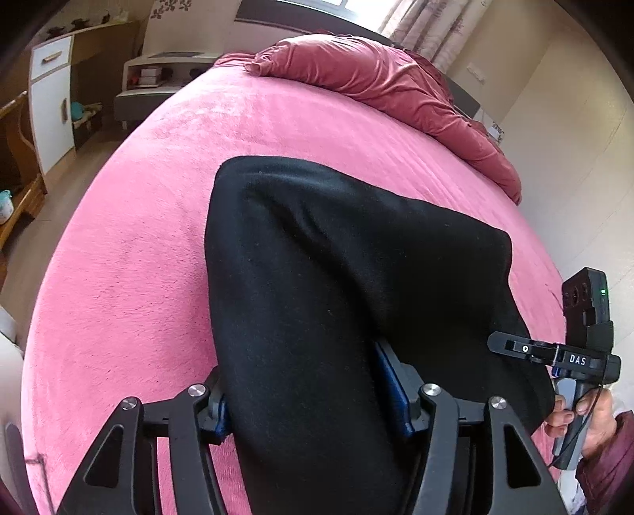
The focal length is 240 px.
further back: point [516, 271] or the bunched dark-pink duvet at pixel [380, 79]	The bunched dark-pink duvet at pixel [380, 79]
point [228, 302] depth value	9.0 cm
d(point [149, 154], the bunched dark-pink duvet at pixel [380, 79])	80.8 cm
